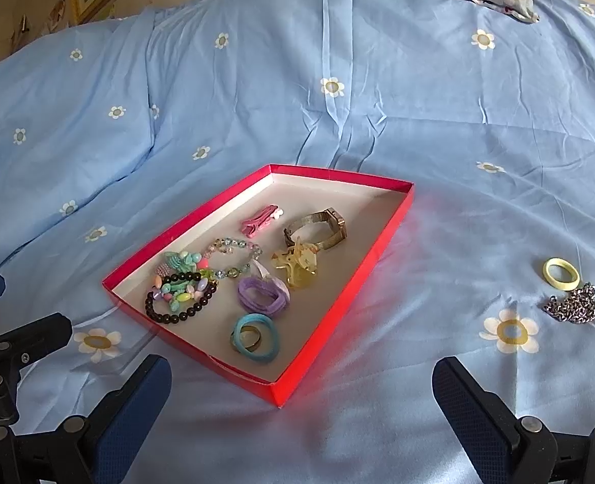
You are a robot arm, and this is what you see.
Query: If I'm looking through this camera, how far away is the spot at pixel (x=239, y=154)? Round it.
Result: 25 inches
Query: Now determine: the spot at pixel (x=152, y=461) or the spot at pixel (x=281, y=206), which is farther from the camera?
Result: the spot at pixel (x=281, y=206)
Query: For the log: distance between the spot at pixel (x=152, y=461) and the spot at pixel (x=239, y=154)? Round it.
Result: 23 inches
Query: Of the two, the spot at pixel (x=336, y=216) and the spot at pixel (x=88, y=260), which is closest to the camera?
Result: the spot at pixel (x=336, y=216)
